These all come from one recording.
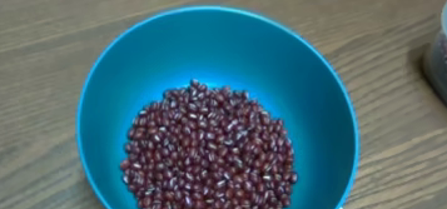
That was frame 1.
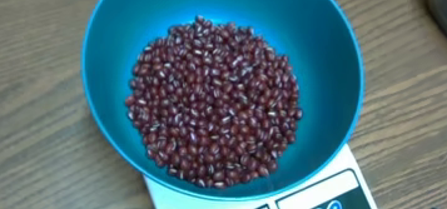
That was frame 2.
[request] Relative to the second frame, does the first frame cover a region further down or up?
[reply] up
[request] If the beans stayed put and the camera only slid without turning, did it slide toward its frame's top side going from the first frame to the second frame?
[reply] no
